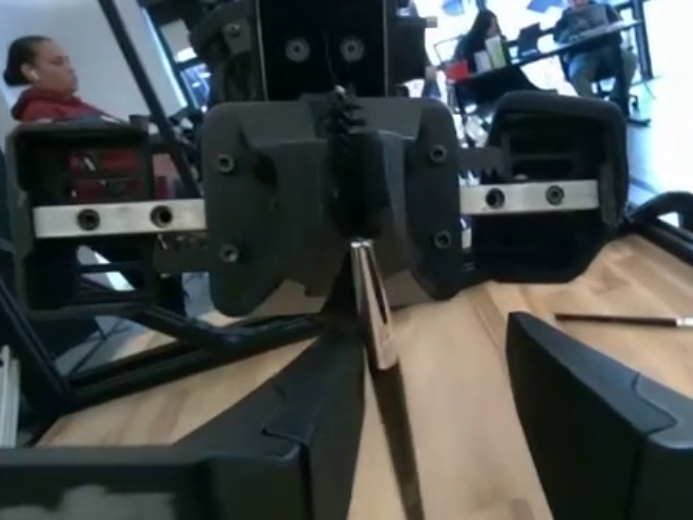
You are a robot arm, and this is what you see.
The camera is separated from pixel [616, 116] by 0.15 m.
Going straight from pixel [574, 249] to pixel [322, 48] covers 0.11 m.
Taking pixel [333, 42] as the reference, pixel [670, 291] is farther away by 0.26 m.
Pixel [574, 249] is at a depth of 0.15 m.
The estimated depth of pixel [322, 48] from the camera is 0.17 m.
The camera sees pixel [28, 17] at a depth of 3.08 m.
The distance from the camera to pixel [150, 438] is 0.52 m.
